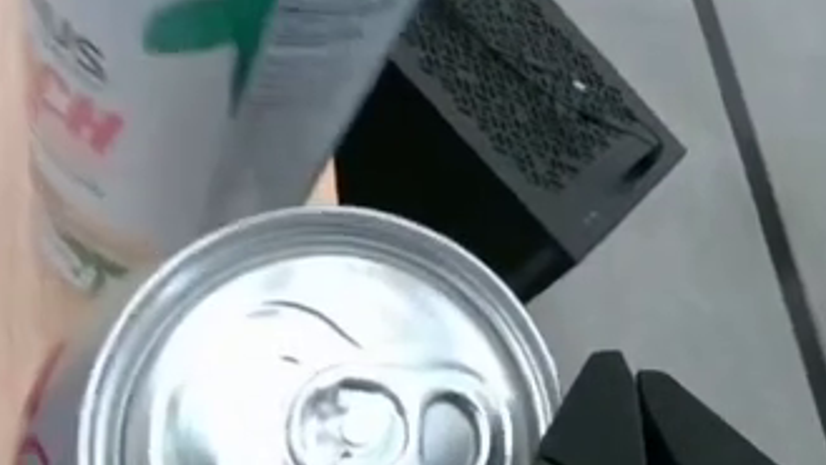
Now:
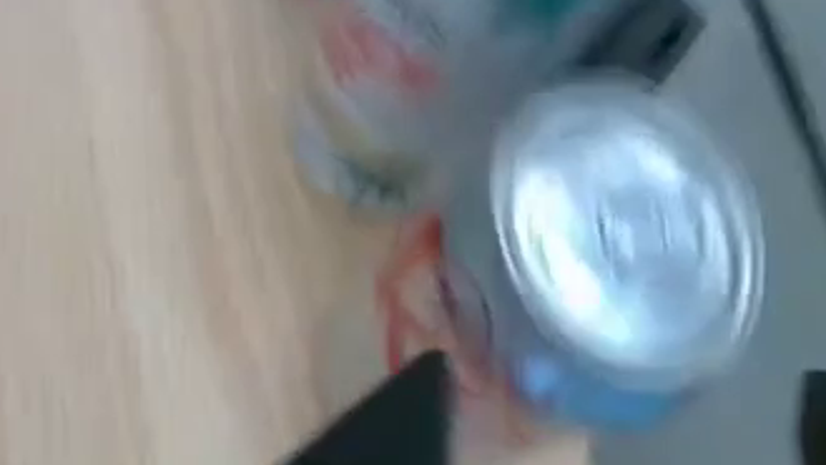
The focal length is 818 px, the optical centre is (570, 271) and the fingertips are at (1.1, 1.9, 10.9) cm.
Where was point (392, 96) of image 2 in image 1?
[76, 148]
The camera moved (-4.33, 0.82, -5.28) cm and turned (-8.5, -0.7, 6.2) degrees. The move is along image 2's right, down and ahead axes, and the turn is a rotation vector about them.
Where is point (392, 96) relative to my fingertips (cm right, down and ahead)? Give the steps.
In image 1: (76, 148)
Lens distortion: small
With the camera's turn undone = (76, 148) rotated by (8.5, 0.7, -6.2) degrees = (58, 78)
Shift in x = 58 - 392 = -334 px
Pixels from centre = 58 - 570 = -512 px
Depth = (focal length * move right - pixels from centre * move ahead) / shift = (818 * (-4.33) - (-512) * (-5.28)) / (-334) = (-3541.94 - 2703.36) / (-334) = -6245.3 / (-334) = 18.7 cm
Right of the camera = (x - centre x) * depth / focal length = (392 - 570) * 18.7 / 818 = -4.1 cm
Down from the camera = (y - centre y) * depth / focal length = (96 - 271) * 18.7 / 818 = -4.0 cm
From the fingertips = (right, down, depth) - fingertips = (-4.1, -4.0, 18.7) - (1.1, 1.9, 10.9) = (-5.2, -5.9, 7.8) cm
Between the fingers? no
